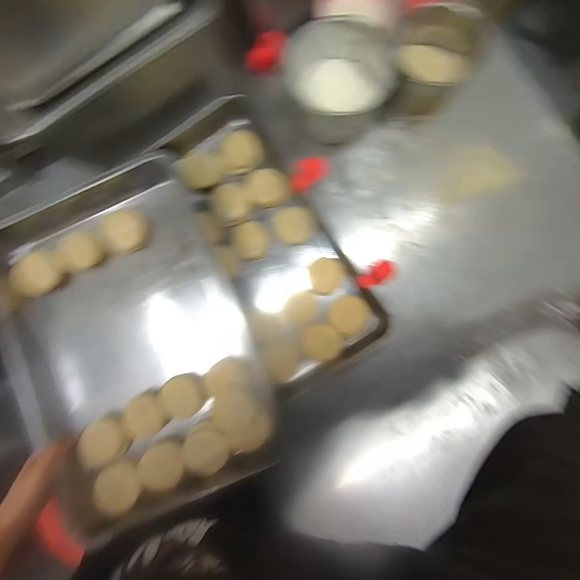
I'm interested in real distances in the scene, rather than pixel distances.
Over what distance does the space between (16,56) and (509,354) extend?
2.653 ft

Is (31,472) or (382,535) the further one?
(382,535)

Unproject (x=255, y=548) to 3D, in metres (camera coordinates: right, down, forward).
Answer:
(-0.052, 0.392, 0.387)

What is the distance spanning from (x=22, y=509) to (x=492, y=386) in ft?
2.276

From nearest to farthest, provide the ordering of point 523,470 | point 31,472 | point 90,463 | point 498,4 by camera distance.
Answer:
1. point 523,470
2. point 31,472
3. point 90,463
4. point 498,4

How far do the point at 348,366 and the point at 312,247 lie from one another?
0.208 m

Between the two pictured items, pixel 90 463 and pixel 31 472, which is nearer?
pixel 31 472

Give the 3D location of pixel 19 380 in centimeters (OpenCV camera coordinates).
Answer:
(-38.4, 12.8, 36.2)

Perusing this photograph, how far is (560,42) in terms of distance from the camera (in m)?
1.090

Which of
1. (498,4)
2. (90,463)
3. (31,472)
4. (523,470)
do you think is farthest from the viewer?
(498,4)

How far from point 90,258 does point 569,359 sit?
0.803 metres

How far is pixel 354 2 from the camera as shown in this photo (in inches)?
15.99

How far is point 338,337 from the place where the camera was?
1.379ft

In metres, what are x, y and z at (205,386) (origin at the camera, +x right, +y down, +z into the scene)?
(-0.127, 0.145, 0.382)

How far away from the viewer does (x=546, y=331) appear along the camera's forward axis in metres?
0.419

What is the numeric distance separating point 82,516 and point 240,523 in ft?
0.749

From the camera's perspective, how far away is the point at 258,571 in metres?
0.374

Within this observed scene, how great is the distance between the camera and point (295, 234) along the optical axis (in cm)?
43.9

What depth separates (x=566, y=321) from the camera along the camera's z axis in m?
0.414

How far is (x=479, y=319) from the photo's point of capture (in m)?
0.431

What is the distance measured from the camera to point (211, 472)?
1.202ft

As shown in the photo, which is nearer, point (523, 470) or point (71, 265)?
point (523, 470)

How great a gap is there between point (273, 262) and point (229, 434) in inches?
10.81
